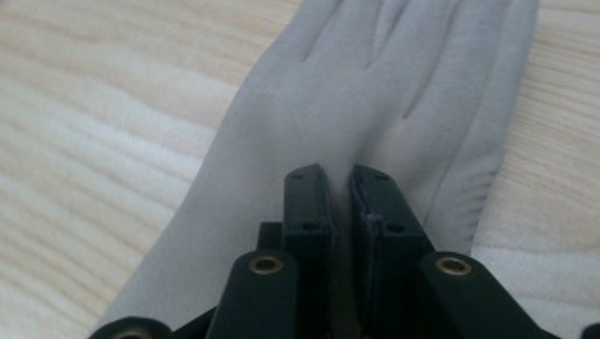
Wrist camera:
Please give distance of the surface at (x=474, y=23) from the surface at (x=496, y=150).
approx. 5.3 cm
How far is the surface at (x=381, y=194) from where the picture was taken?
approx. 8.8 cm
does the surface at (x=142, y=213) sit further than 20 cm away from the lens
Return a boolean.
false
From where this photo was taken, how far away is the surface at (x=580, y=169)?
approx. 12.7 cm
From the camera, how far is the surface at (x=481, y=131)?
approx. 11.3 cm
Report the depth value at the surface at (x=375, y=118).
approx. 11.5 cm
